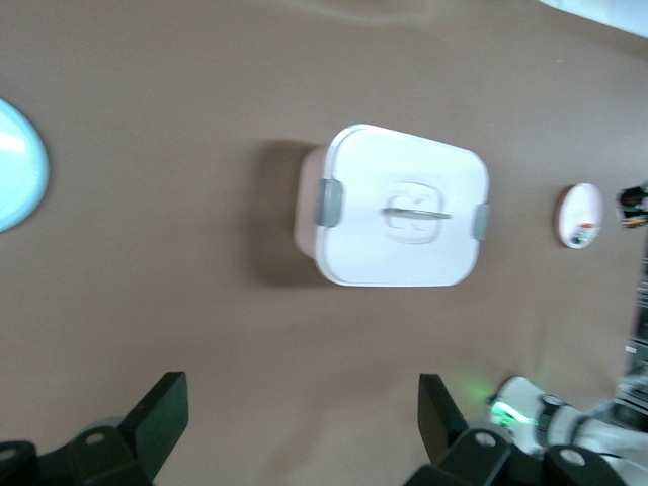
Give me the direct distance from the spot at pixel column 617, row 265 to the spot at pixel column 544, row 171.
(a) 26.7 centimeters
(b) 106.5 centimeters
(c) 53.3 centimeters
(c) 53.3 centimeters
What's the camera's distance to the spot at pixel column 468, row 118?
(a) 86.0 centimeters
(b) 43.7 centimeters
(a) 86.0 centimeters
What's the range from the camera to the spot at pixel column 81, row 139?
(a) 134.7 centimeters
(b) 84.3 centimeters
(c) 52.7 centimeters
(c) 52.7 centimeters
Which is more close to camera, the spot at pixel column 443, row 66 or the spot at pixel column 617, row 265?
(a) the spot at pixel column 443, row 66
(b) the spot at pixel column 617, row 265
(a) the spot at pixel column 443, row 66
